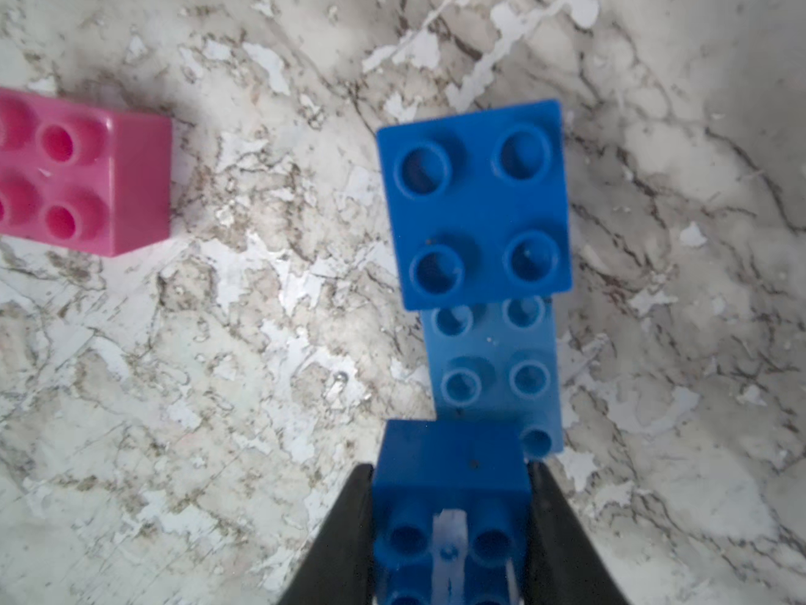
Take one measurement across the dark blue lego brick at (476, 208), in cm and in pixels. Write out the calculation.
Real size ~ 3.0 cm
Edges: (390, 222), (566, 194)
Size in the image = sqrt((566 - 390)**2 + (222 - 194)**2) = 178 px
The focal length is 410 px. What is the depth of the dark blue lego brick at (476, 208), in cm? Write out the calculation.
Depth = focal length * real size / size in the image = 410 * 3.0 / 178 = 6.9 cm
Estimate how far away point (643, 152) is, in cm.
10.5
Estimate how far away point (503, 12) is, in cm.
9.9
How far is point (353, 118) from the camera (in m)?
0.106
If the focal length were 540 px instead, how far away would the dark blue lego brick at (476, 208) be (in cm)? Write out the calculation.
Depth = focal length * real size / size in the image = 540 * 3.0 / 178 = 9.1 cm
